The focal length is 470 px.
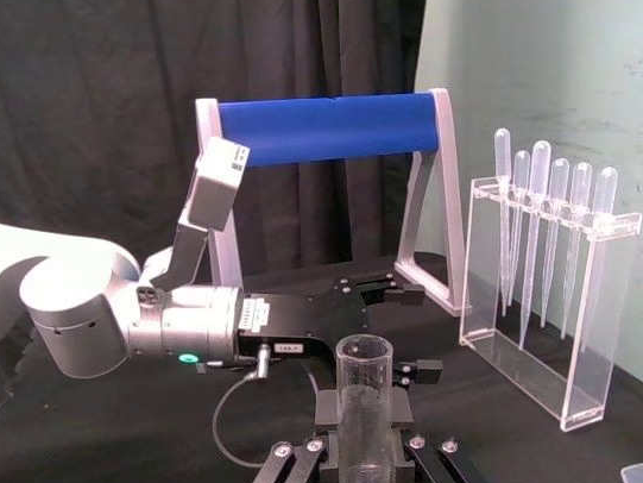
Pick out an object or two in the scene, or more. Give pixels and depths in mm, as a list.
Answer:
- tube (365, 368): 142 mm

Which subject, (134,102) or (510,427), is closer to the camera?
(510,427)

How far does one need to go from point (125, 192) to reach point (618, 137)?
1150 mm

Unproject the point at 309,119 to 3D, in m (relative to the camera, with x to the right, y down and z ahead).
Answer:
(-0.013, -0.137, 0.526)

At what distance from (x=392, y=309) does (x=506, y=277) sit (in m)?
0.173

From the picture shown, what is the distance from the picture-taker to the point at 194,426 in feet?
1.441

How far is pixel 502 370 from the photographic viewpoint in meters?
0.487

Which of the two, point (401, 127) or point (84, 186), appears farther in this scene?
point (84, 186)

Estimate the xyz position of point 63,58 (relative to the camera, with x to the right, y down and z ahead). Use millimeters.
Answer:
(-653, -463, 1191)

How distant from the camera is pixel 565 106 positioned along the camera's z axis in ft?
2.810

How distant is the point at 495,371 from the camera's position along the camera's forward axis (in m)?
0.491

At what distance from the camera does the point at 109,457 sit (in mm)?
409

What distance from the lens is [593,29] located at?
0.770 meters

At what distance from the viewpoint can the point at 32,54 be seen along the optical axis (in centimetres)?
118.9

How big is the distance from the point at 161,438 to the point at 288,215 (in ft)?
2.466

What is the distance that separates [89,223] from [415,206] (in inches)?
39.29

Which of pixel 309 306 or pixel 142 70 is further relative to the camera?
pixel 142 70

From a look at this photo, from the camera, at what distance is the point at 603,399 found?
0.410 m
